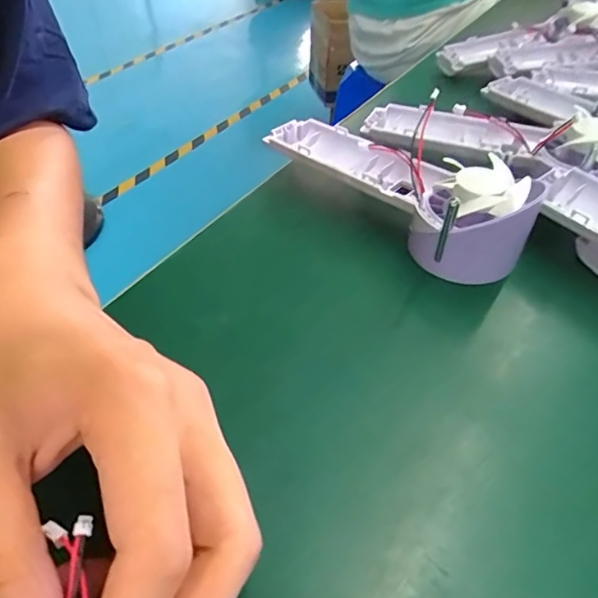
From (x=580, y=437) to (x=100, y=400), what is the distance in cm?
30.7

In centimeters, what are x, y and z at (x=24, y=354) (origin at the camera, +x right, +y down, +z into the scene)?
(-8.3, 1.7, 15.3)

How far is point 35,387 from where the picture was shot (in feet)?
0.477

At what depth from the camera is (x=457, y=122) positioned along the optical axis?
372 millimetres

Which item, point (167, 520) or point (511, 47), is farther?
point (511, 47)

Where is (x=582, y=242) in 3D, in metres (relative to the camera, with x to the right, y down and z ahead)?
(0.158, -0.031, 0.283)

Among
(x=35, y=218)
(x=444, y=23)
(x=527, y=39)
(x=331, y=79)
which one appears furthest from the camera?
(x=331, y=79)

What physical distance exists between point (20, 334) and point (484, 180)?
22.8 cm

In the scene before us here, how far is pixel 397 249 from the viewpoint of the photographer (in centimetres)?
30.4

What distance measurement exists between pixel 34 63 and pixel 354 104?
0.884 m

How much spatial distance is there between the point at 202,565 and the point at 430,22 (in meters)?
1.047

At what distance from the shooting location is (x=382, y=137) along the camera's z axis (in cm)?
34.4

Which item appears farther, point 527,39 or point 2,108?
point 527,39

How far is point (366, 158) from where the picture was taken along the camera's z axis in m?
0.322

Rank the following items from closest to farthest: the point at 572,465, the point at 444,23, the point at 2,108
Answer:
1. the point at 2,108
2. the point at 572,465
3. the point at 444,23

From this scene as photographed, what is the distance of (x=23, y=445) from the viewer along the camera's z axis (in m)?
0.148

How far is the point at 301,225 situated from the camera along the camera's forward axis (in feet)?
1.163

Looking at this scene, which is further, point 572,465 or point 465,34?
point 465,34

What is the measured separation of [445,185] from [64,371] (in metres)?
0.213

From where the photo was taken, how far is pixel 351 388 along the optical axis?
14.29 inches

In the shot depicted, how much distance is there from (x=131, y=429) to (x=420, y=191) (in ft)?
0.715

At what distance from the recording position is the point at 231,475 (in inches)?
6.22

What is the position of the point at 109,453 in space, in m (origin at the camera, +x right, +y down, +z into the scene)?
(-0.050, 0.040, 0.134)
